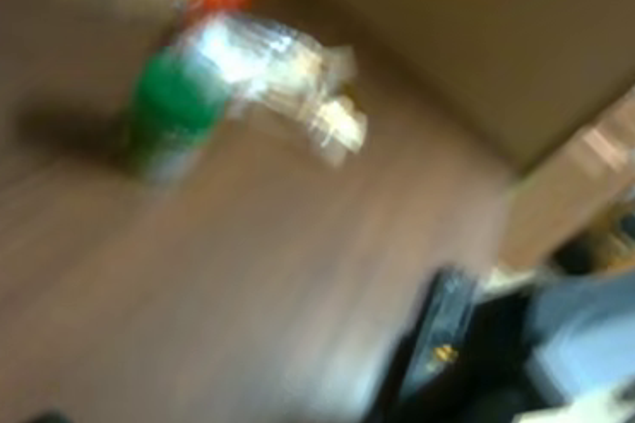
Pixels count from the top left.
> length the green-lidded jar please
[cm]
about 9.8 centimetres
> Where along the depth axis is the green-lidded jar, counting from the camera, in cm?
about 42.0 centimetres
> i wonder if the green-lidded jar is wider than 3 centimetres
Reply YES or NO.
YES
